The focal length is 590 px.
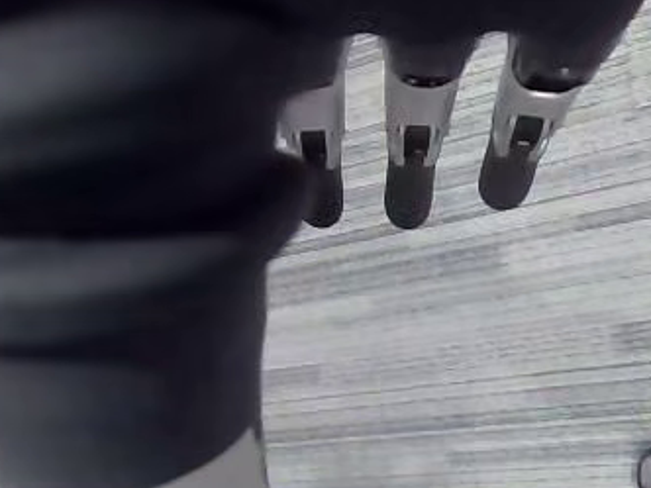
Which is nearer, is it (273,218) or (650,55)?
(273,218)

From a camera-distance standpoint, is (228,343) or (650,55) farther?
(650,55)

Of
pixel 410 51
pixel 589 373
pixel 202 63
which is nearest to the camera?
pixel 202 63

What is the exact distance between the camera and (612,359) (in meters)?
0.581

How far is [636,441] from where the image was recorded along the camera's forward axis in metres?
0.548

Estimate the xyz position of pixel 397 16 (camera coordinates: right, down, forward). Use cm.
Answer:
(0.9, -2.6, 7.5)

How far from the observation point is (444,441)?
629mm

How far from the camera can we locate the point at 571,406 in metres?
0.583

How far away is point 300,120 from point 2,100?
9.4cm

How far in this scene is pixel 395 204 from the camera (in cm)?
18.6

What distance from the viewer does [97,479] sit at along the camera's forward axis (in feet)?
0.209

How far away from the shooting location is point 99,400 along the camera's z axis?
60 mm

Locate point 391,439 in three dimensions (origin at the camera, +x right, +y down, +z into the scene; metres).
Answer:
(0.076, 0.228, 0.657)

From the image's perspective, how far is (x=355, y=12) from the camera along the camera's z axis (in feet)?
0.226

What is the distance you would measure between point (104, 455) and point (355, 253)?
70.1 centimetres

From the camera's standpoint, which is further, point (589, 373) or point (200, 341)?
point (589, 373)

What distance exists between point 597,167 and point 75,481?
683 millimetres

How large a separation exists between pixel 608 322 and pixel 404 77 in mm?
552

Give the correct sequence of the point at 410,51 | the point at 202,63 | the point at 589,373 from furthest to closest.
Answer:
the point at 589,373
the point at 410,51
the point at 202,63

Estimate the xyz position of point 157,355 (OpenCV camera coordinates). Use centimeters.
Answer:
(-1.7, 1.1, 6.0)

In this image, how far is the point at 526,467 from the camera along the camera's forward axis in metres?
0.583

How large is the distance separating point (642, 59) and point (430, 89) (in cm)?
65.1

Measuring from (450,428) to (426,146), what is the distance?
1.770 feet
